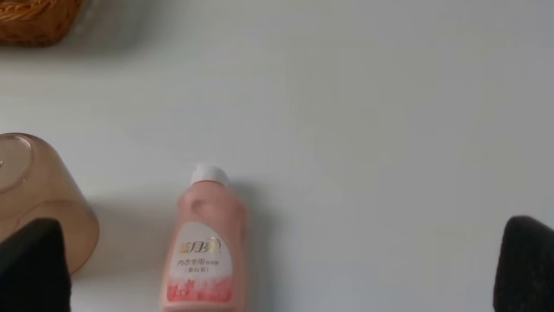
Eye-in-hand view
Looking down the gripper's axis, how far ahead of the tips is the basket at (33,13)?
0.389 m.

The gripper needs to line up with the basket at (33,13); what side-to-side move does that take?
Left by 0.191 m.

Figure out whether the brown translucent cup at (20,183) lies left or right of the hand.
Left.

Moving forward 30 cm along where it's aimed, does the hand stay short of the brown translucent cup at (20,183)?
No.

